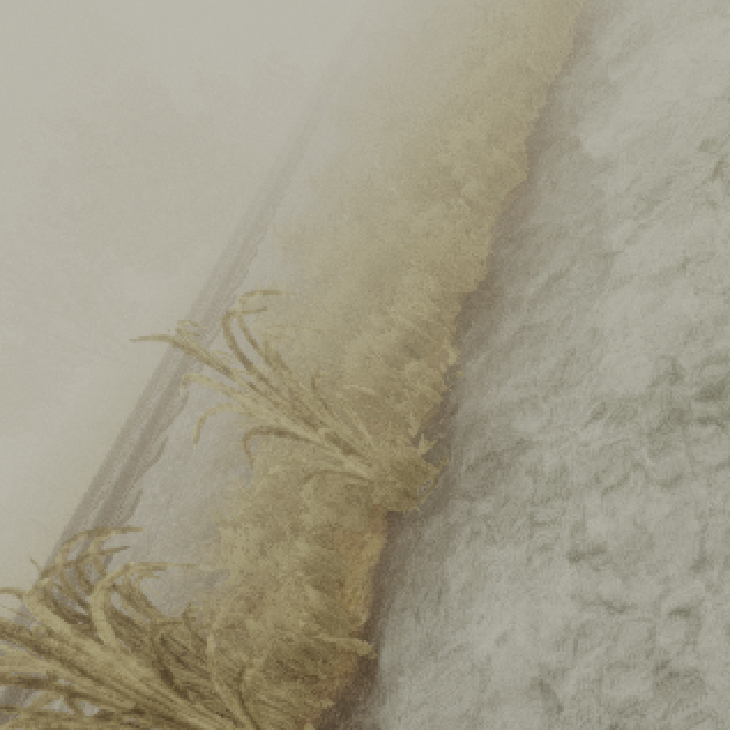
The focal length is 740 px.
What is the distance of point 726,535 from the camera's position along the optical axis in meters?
2.65

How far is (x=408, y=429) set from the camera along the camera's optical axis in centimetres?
528

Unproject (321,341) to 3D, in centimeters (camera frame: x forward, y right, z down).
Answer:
(705, -36, -16)

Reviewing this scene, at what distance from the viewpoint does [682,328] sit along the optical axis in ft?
12.5

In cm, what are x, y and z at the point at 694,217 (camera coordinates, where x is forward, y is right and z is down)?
(442, 197, -86)

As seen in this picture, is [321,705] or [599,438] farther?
[321,705]

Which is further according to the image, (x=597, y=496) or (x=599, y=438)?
(x=599, y=438)

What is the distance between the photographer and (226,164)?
27443 mm

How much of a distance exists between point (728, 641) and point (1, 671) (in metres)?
3.15

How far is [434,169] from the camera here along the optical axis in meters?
7.87

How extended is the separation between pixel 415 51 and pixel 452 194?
8272mm

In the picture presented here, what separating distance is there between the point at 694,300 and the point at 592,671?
2137 mm

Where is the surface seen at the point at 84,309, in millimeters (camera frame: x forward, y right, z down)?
(25926, -8851, -1483)

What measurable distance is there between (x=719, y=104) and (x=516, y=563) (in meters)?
3.53

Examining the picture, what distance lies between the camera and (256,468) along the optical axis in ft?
20.9

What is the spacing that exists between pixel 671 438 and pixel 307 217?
34.2 feet

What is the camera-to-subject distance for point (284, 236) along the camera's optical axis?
38.5ft

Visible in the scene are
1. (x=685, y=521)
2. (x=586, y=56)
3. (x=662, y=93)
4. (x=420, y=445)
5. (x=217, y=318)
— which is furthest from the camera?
(x=217, y=318)

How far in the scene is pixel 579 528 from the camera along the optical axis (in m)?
3.35

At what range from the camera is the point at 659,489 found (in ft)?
10.2

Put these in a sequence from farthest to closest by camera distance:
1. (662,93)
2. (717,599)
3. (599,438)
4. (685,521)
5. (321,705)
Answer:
(662,93) > (321,705) > (599,438) > (685,521) > (717,599)

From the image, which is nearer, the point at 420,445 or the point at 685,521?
the point at 685,521
